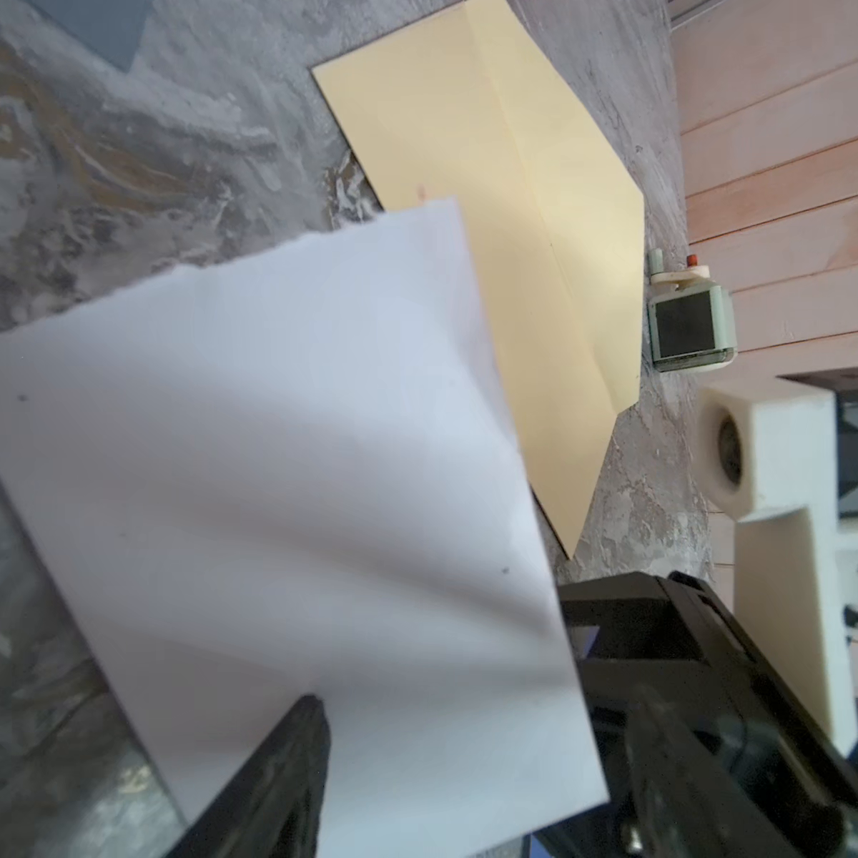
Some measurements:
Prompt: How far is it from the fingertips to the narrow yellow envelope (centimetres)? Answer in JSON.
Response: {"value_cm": 19.8}

